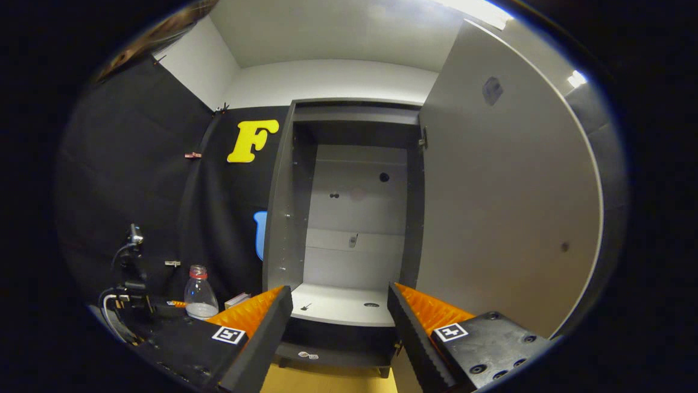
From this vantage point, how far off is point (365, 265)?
Maybe 615mm.

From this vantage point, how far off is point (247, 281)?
Maybe 711mm.

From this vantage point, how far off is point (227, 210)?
Maybe 787mm.

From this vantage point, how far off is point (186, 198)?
Maybe 753mm.

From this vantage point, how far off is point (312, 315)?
Maybe 372mm.

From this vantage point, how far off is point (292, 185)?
Maybe 489mm.

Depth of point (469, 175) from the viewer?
About 243mm.

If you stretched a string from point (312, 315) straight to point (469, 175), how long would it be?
Close to 458mm.

